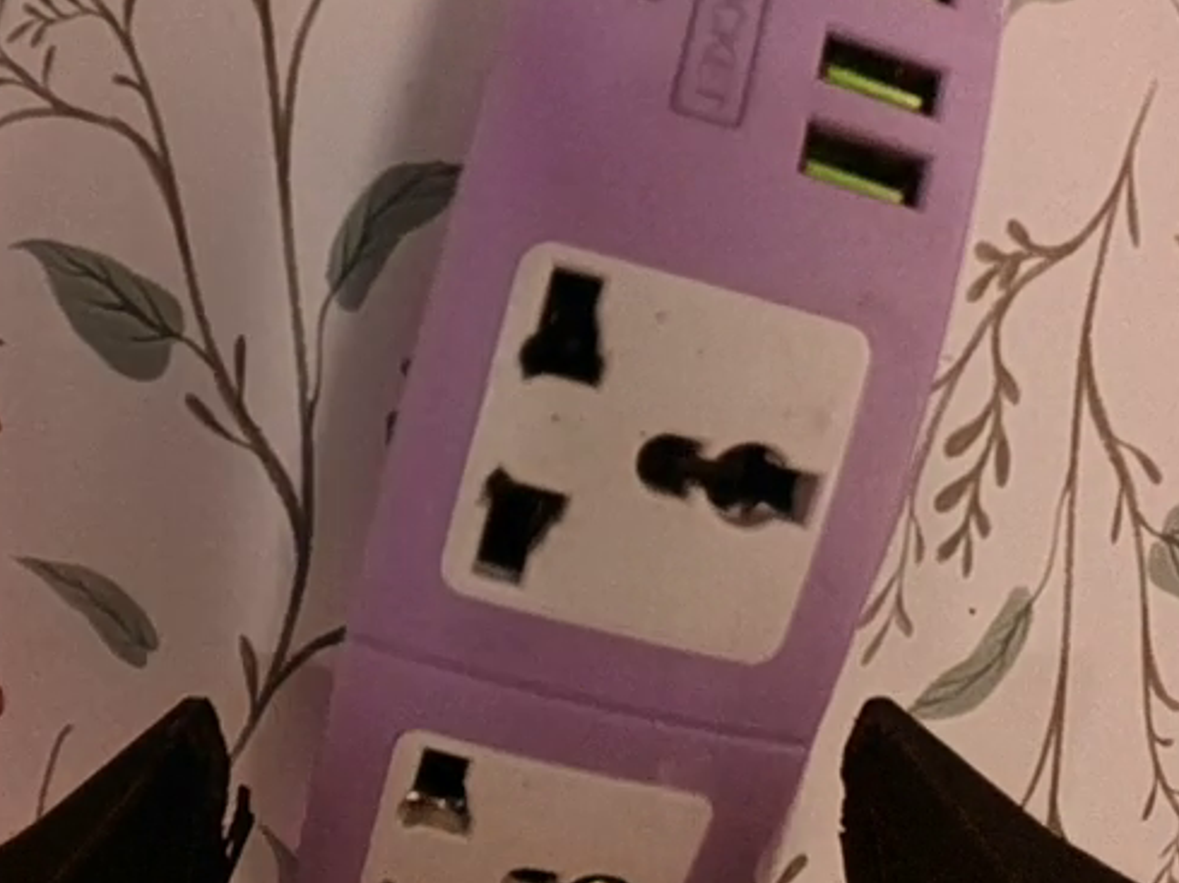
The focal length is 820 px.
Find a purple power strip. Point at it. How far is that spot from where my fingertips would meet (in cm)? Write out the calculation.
Where the fingertips would meet: pixel (536, 757), depth ≈ 9.3 cm
Purple power strip: pixel (737, 104), depth ≈ 7.2 cm
Forward = object depth − fingertip depth = 7.2 − 9.3 = -2.1 cm
Right of the fingertips ≈ 1.8 cm
Down from the fingertips ≈ -7.4 cm
Total distance = √(forward² + right² + down²) = √((-2.1)² + 1.8² + (-7.4)²) = 7.9 cm
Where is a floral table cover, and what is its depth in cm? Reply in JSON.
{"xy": [116, 157], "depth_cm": 10.5}
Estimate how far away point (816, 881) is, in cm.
10.4
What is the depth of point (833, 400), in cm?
7.2
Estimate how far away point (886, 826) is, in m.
0.080
